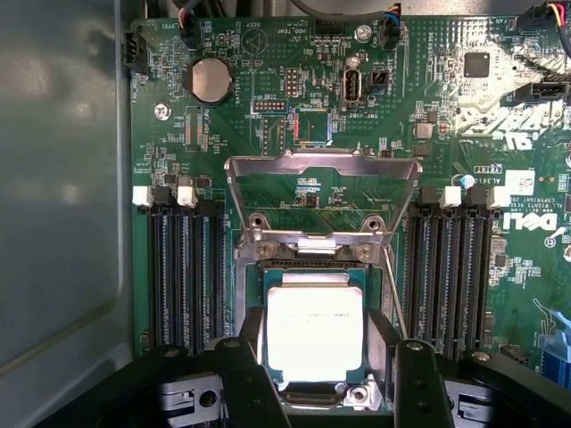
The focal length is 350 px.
In the real scene, pixel (289,89) and pixel (438,144) are separated by 0.074 metres, point to point.
The camera is separated from pixel (438,144) by 0.161 metres.
Pixel (289,89) lies at roughly 0.164 metres from the camera.
In this image, the depth of pixel (202,56) is roughly 0.165 metres.
From the viewpoint of this photo, pixel (487,278) is 0.161 metres away.
Along the camera's viewing axis, pixel (95,94) is 0.147 metres out.
